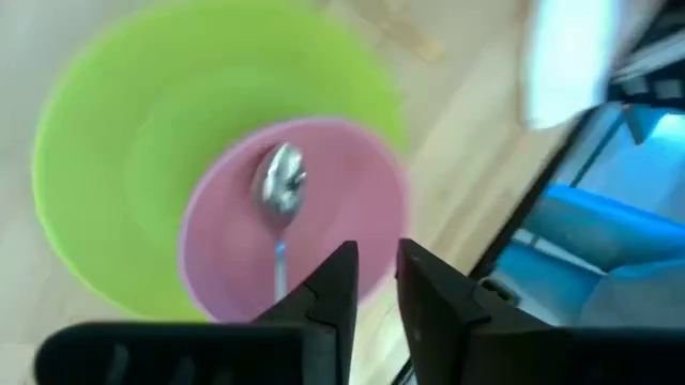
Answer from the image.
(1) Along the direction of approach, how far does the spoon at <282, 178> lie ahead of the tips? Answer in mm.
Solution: 140mm
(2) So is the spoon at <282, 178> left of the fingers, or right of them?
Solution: left
